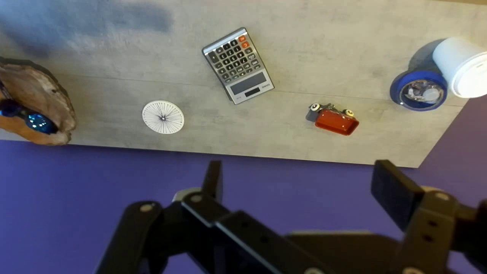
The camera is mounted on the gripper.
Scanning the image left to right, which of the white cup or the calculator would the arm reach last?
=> The white cup
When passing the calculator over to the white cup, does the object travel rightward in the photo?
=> Yes
